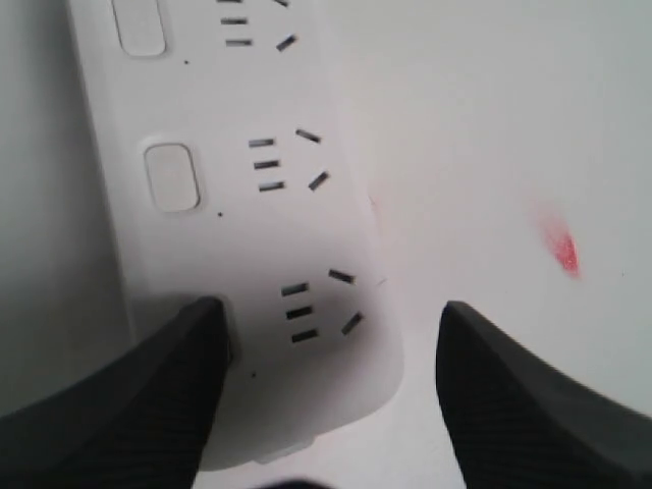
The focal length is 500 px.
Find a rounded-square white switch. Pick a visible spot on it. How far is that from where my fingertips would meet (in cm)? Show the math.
Where the fingertips would meet: at (331, 364), depth ≈ 12.0 cm
Rounded-square white switch: at (173, 182), depth ≈ 11.6 cm
Ahead = object depth - fingertip depth = 11.6 - 12.0 = -0.4 cm
Right of the fingertips ≈ -3.6 cm
Down from the fingertips ≈ -4.3 cm
Total distance = √(ahead² + right² + down²) = √((-0.4)² + (-3.6)² + (-4.3)²) = 5.6 cm
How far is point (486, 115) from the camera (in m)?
0.187
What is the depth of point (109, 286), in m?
0.134
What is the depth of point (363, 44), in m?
0.171
